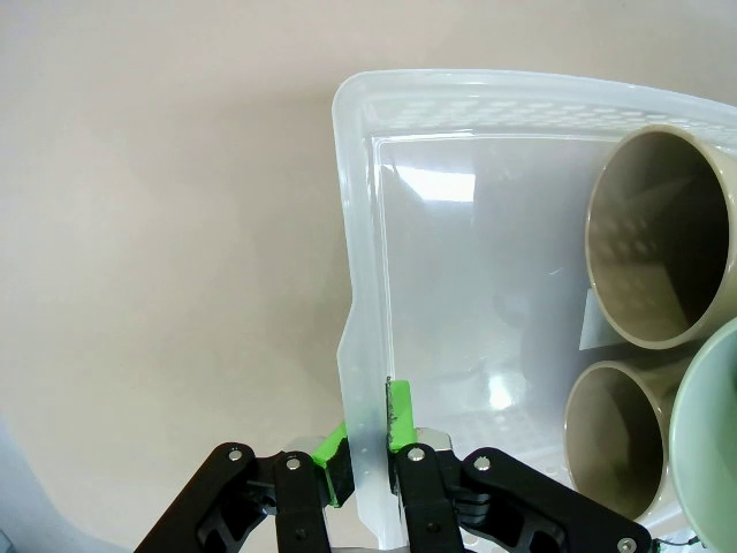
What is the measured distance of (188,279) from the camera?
0.719 ft

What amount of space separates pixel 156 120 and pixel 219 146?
41mm

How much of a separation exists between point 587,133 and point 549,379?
138 millimetres

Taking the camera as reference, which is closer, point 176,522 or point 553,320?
point 176,522

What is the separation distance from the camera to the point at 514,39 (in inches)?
6.66

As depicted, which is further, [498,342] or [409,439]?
[498,342]

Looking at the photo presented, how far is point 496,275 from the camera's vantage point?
207mm

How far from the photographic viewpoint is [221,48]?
175 millimetres

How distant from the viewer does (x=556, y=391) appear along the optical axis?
22.6 centimetres

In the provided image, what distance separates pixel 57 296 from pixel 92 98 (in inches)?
5.28

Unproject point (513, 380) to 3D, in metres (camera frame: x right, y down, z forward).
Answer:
(0.083, 0.056, 0.226)

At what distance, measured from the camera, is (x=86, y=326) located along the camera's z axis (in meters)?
0.234

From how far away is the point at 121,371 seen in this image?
244 mm

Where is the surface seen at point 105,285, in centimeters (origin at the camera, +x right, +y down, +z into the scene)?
(-16.3, 0.2, 22.3)

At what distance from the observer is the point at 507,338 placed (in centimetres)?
22.0

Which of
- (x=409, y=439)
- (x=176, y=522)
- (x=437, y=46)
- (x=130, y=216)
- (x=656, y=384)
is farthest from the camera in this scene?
(x=130, y=216)

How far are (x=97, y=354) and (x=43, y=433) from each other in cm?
14.4

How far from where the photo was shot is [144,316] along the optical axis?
0.229 meters

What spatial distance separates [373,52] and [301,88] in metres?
0.039

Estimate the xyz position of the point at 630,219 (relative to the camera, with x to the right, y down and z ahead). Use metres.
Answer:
(0.120, -0.029, 0.165)

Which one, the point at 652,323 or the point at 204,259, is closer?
the point at 652,323

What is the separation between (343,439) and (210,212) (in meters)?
0.144

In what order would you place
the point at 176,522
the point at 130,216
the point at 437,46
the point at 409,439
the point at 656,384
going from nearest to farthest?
1. the point at 176,522
2. the point at 409,439
3. the point at 656,384
4. the point at 437,46
5. the point at 130,216
